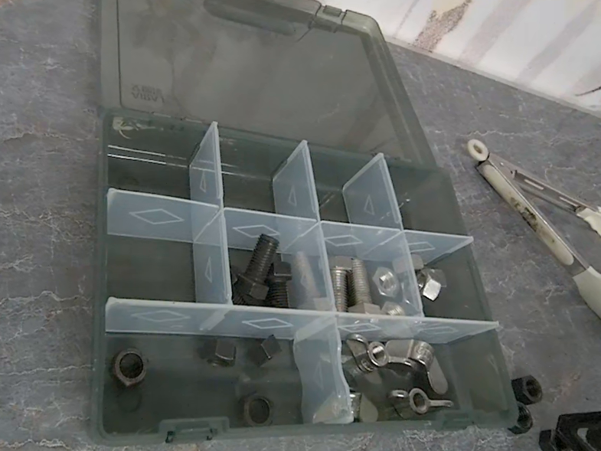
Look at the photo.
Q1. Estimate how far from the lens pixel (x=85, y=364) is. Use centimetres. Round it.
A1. About 29 cm.

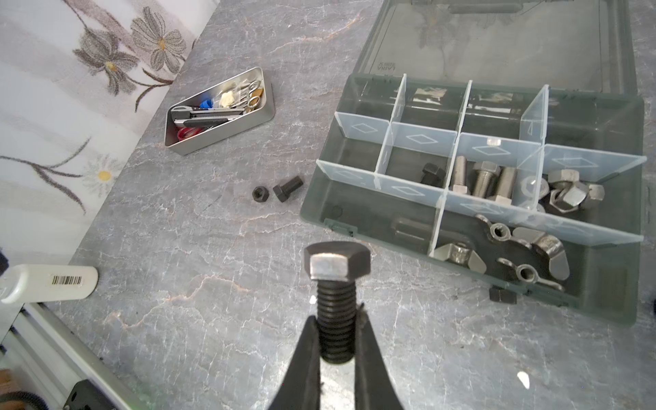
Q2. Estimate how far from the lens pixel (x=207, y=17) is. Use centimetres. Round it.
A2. About 56 cm.

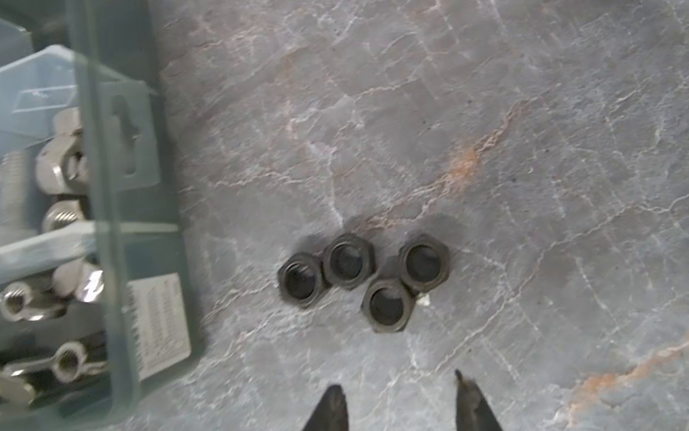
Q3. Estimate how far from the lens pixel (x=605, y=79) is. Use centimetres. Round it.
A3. About 14 cm.

